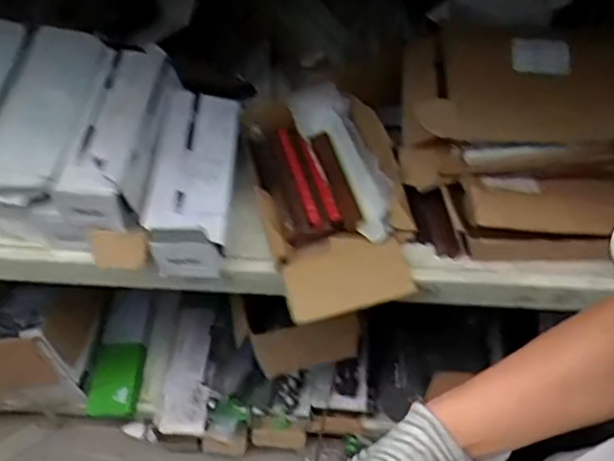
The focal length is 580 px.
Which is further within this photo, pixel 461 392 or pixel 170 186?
pixel 170 186

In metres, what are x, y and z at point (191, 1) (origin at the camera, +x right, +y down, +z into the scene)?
(-0.201, -0.397, 1.014)

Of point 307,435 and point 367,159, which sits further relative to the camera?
point 307,435

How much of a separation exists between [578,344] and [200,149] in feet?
1.708

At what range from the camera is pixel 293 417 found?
1.195 m

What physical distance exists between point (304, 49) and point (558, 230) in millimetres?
499

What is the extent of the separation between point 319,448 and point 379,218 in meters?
0.674

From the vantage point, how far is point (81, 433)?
4.220 feet

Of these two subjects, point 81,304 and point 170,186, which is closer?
point 170,186

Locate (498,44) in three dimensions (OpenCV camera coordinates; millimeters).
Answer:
(246, -239, 750)

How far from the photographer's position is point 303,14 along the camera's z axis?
3.371 feet

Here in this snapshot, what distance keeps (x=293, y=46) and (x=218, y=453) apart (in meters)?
0.820

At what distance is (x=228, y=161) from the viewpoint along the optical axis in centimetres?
75.9

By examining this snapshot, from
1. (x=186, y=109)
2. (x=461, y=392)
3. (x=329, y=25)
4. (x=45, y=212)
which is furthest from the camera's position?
(x=329, y=25)

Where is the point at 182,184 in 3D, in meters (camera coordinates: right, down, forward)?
(-0.154, -0.057, 0.722)

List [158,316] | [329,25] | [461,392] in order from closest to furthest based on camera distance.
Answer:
[461,392] < [329,25] < [158,316]

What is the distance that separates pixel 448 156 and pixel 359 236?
15.5 centimetres

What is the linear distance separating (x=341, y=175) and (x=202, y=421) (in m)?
0.673

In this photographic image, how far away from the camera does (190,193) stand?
0.718 metres

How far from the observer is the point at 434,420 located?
41.5 centimetres

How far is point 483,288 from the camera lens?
72.8cm

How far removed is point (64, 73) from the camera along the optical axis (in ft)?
2.574

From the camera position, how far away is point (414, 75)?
31.12 inches
